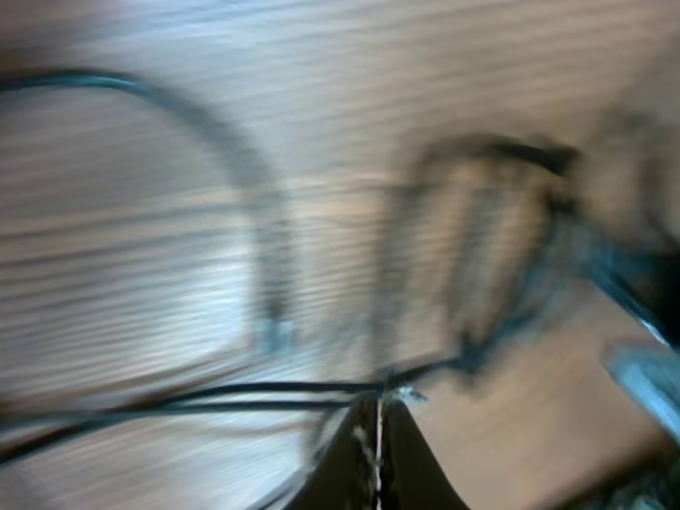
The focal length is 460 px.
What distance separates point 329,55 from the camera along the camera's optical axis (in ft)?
0.526

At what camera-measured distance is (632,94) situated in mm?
224

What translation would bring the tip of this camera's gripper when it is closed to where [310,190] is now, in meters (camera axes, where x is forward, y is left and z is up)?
(0.087, 0.019, 0.059)

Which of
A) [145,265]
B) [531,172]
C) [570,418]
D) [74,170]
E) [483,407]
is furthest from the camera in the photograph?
[570,418]

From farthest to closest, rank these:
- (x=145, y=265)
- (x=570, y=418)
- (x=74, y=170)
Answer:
(x=570, y=418)
(x=145, y=265)
(x=74, y=170)

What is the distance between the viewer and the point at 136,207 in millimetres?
160

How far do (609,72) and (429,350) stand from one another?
16.9 centimetres

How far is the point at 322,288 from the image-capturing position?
0.672ft

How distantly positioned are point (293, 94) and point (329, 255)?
0.068 meters

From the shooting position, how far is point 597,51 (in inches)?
7.99

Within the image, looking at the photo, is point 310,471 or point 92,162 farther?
point 310,471

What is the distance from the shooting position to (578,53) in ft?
0.655

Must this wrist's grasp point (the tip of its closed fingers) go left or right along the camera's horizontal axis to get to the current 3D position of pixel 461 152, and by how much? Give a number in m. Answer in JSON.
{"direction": "right", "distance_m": 0.045}

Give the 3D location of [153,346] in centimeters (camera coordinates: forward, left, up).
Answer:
(18.7, 7.2, -3.6)

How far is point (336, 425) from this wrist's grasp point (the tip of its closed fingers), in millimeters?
168

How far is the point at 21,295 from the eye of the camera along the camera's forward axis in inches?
6.29

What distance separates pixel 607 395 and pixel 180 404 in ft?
1.141

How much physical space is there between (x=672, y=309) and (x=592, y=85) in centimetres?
13.9

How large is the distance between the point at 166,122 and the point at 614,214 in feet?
0.814

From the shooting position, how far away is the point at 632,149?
0.244m

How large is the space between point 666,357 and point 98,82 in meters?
0.227

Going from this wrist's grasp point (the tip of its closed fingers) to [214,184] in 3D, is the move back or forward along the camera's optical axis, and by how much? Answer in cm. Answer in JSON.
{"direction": "forward", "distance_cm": 7.2}

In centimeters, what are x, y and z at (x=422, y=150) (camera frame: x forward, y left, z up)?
(19.2, -3.5, 4.4)

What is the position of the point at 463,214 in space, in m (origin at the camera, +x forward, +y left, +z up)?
(0.217, -0.060, 0.019)

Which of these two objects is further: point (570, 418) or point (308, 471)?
point (570, 418)

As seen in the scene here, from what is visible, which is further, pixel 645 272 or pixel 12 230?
pixel 645 272

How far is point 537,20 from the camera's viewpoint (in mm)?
184
